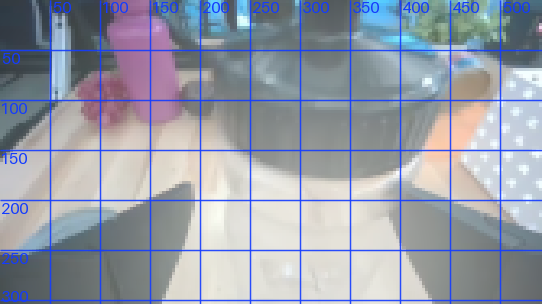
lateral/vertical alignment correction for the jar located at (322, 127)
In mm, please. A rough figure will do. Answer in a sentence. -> Relative to where the gripper currently aims, the jar located at (322, 127) lies 0 millimetres to the right and 40 millimetres up.
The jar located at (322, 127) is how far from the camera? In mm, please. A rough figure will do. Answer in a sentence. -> The z-distance from the camera to the jar located at (322, 127) is 56 millimetres.
